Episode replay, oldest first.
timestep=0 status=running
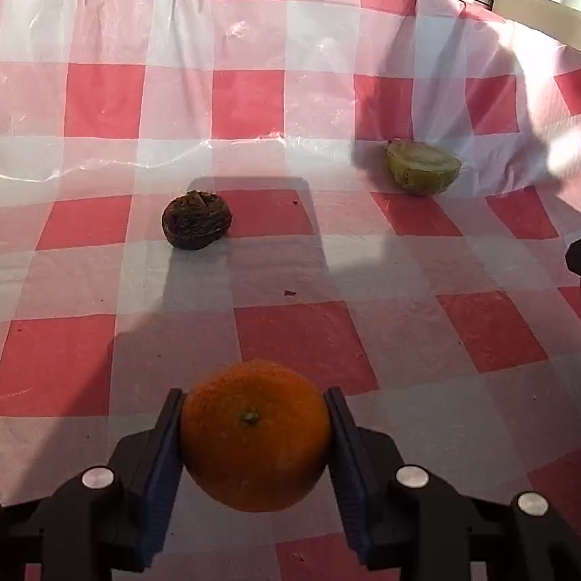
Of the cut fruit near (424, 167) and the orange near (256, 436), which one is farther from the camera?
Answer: the cut fruit
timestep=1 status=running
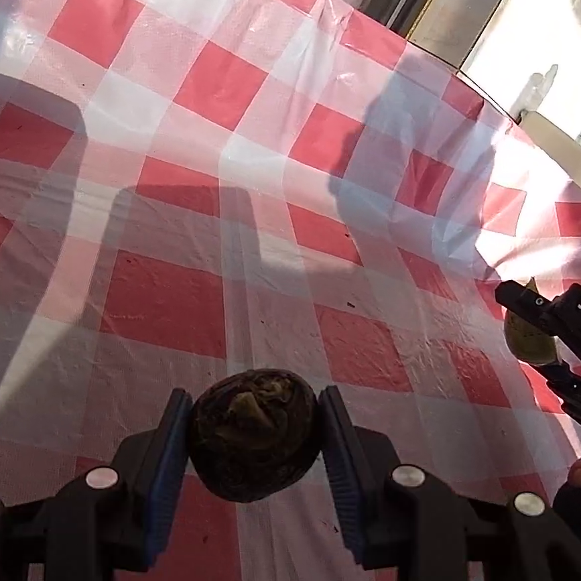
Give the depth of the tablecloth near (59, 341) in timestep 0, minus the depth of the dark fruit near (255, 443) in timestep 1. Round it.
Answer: 3 inches
